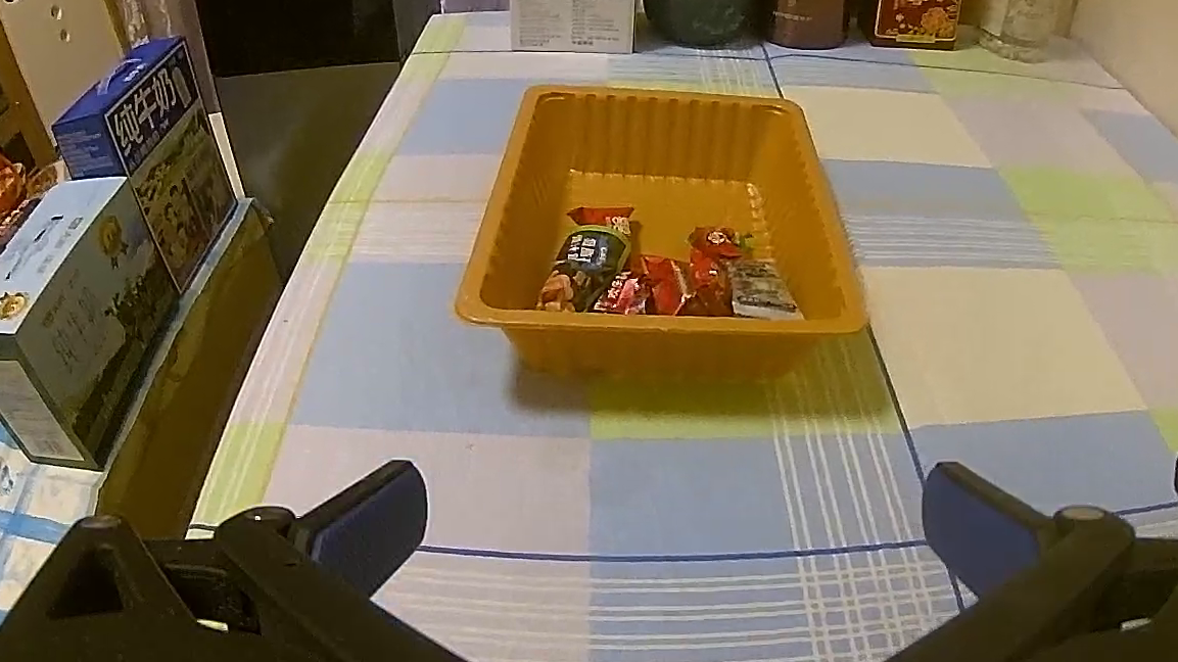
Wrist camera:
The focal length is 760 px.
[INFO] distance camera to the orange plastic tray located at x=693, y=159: 59.7 centimeters
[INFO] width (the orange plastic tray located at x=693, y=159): 21.5 centimeters
